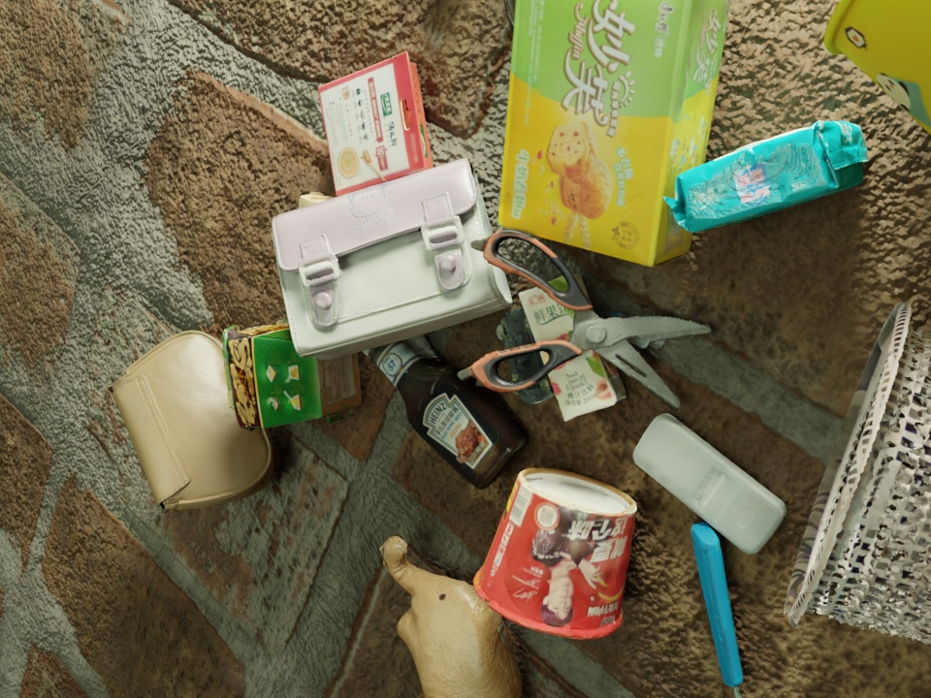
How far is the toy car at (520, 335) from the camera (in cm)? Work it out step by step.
Endpoints: (507, 311), (540, 403)
True size ≈ 9.1 cm
Size in pixels = √((540 - 507)² + (403 - 311)²) = 98 px
Focal length ≈ 890 px
Distance = focal length × true size / size in pixels = 890 × 9.1 / 98 = 82.6 cm
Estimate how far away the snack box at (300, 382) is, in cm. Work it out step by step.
Endpoints: (227, 376), (359, 376)
True size ≈ 14.2 cm
Size in pixels = 359 - 227 = 132 px
Distance = focal length × true size / size in pixels = 890 × 14.2 / 132 = 95.7 cm
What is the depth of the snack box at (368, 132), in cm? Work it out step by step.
Endpoints: (366, 68), (385, 182)
True size ≈ 11.5 cm
Size in pixels = √((385 - 366)² + (182 - 68)²) = 116 px
Distance = focal length × true size / size in pixels = 890 × 11.5 / 116 = 88.2 cm
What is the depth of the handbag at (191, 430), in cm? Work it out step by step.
Endpoints: (161, 342), (229, 501)
True size ≈ 20.3 cm
Size in pixels = √((229 - 161)² + (501 - 342)²) = 173 px
Distance = focal length × true size / size in pixels = 890 × 20.3 / 173 = 104.4 cm
